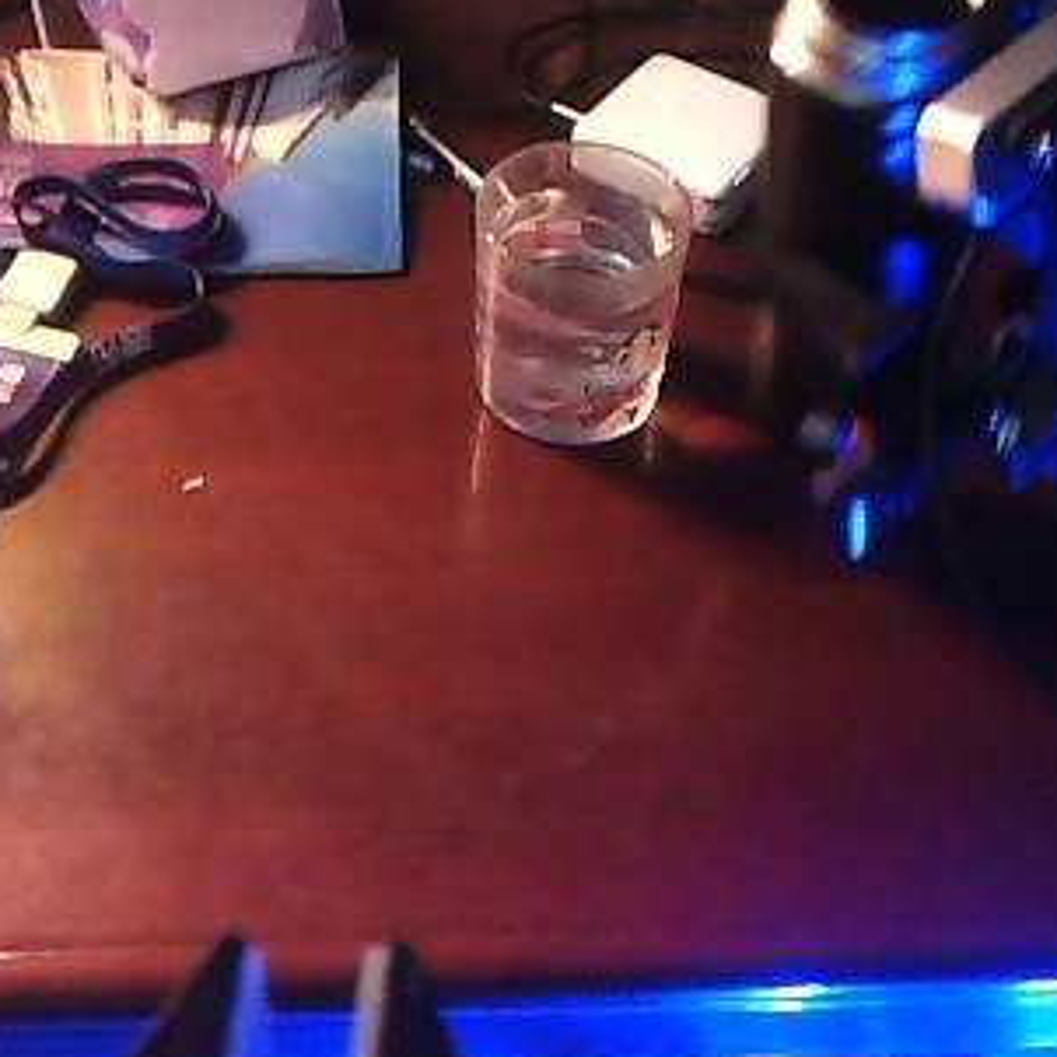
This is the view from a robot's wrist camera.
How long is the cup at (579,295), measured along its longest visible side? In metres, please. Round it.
Roughly 0.12 m at its longest.

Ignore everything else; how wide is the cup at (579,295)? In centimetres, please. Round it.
About 7 cm.

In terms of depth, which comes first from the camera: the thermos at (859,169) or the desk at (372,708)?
Pretty sure it's the thermos.

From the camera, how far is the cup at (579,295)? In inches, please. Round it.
22 in, roughly.

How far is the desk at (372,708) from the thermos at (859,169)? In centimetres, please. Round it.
Estimated: 24 cm.

